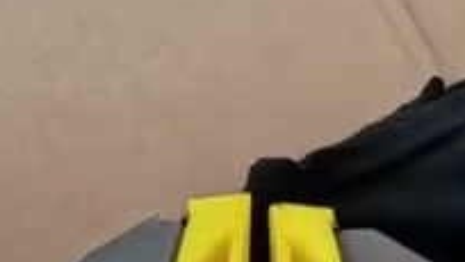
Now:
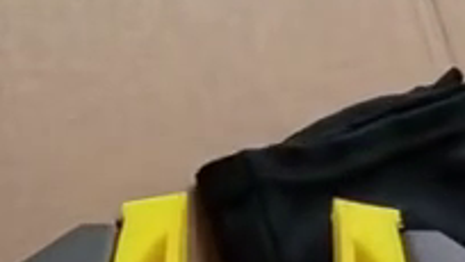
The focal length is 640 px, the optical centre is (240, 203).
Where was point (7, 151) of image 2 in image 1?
out of view
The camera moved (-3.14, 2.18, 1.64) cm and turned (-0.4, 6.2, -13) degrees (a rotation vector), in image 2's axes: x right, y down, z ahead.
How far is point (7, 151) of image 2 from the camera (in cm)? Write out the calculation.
Match in image 1: out of view, so can't triangulate
Estimated depth ≈ 19.4 cm
